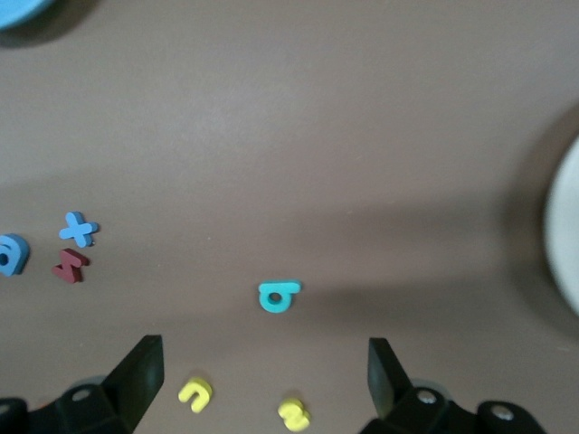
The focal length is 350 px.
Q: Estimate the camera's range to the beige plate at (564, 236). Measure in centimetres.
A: approx. 24.2 centimetres
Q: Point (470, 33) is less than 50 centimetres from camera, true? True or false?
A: true
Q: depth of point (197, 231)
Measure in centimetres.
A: approx. 28.2 centimetres
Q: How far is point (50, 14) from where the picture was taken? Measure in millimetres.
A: approx. 268 millimetres
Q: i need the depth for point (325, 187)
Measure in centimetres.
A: approx. 26.6 centimetres
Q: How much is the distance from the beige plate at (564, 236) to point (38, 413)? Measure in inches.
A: approx. 12.0 inches
